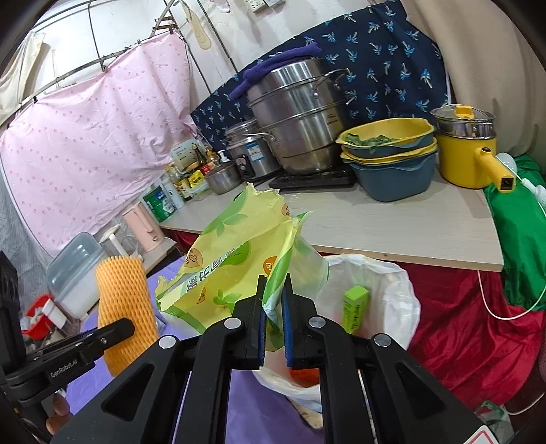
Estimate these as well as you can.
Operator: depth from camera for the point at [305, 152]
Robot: 21.3 inches.
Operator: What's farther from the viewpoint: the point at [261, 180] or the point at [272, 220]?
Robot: The point at [261, 180].
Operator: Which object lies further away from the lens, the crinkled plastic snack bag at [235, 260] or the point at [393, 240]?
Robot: The point at [393, 240].
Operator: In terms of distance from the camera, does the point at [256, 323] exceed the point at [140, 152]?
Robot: No.
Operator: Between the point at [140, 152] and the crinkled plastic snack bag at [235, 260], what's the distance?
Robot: 50.9 inches.
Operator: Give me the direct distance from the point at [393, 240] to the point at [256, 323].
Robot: 12.7 inches.
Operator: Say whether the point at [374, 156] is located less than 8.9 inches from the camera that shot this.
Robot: No.
